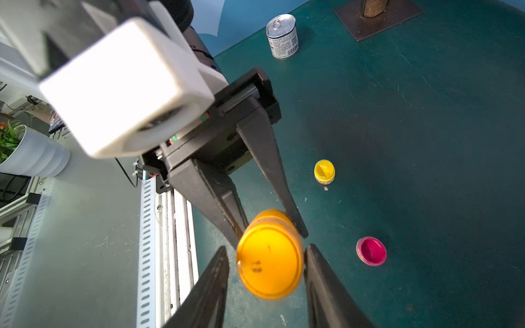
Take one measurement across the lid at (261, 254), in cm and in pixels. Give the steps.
Physical size ≈ 3.1 cm
Edge pixels: (236, 255), (303, 253)
Size in the image = √((303 − 236)² + (255 − 253)²) = 67 px
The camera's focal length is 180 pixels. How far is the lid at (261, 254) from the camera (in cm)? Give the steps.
Distance = focal length × physical size ÷ size in the image = 180 × 3.1 ÷ 67 = 8.3 cm
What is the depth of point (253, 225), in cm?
9.2
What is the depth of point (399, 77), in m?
0.364
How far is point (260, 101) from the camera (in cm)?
14.0
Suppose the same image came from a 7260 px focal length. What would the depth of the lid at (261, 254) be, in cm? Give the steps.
Distance = focal length × physical size ÷ size in the image = 7260 × 3.1 ÷ 67 = 335.9 cm
